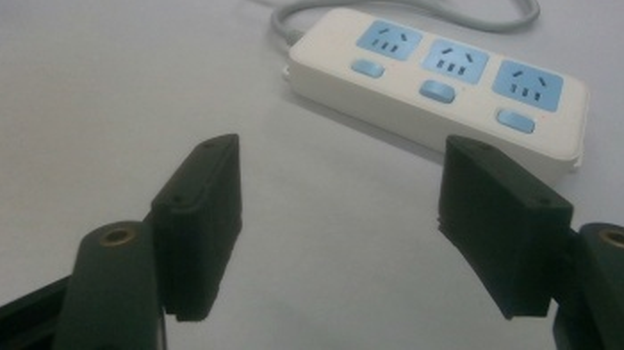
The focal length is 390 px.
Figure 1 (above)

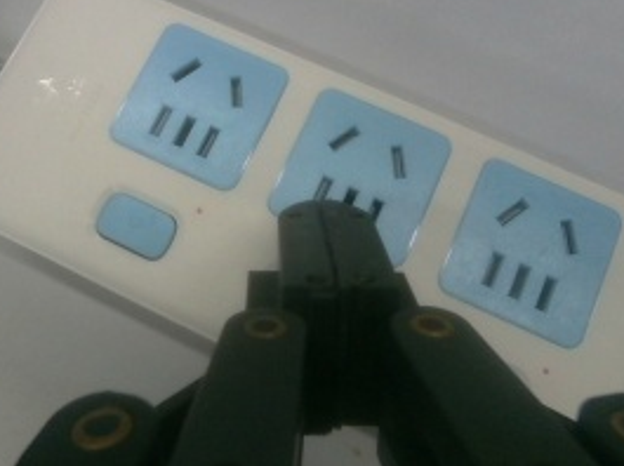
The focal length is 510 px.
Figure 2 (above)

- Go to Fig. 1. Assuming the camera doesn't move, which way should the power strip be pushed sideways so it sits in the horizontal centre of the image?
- left
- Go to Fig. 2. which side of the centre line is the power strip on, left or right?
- left
